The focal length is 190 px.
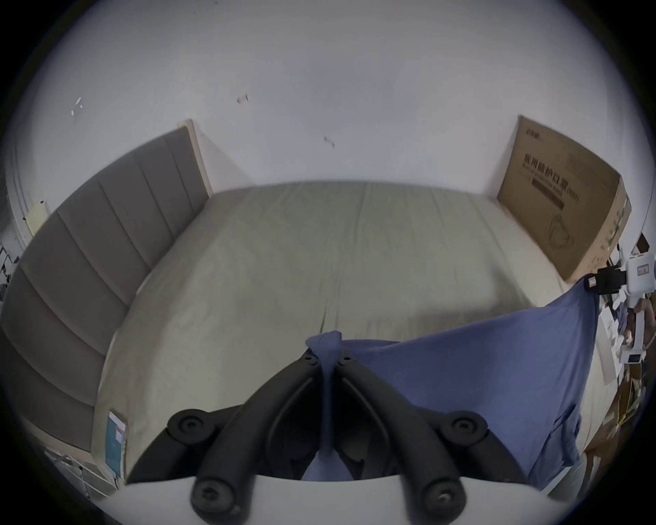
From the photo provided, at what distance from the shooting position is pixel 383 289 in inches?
15.17

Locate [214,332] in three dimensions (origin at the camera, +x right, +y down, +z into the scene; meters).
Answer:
(-0.222, 0.134, 0.322)

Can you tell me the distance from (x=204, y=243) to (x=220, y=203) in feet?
0.897

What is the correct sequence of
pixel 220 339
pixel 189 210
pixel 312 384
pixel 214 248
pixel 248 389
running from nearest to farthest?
pixel 312 384, pixel 248 389, pixel 220 339, pixel 214 248, pixel 189 210

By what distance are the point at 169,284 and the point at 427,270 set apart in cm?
65.9

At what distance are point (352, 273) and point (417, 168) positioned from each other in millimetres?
627

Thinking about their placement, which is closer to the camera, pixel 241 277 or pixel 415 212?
pixel 241 277

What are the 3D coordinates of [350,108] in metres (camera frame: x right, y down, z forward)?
(0.082, -0.578, 0.574)

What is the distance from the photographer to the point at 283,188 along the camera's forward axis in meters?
0.743

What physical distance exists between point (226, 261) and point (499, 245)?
32.59 inches

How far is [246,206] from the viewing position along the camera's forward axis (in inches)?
25.76

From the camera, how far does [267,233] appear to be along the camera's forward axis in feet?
1.736

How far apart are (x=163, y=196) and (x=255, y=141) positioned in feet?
1.387

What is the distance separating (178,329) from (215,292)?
123 millimetres

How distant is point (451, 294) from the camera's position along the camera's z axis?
366 mm

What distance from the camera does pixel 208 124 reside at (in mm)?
579

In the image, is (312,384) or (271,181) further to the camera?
(271,181)

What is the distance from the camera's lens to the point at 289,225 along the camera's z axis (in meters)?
0.553

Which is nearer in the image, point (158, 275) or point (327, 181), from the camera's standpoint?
point (158, 275)

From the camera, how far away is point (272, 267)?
0.438 meters

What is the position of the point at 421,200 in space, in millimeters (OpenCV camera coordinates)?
(352, -238, 657)

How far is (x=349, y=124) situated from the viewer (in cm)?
62.0

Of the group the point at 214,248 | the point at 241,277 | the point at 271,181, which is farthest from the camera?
the point at 271,181
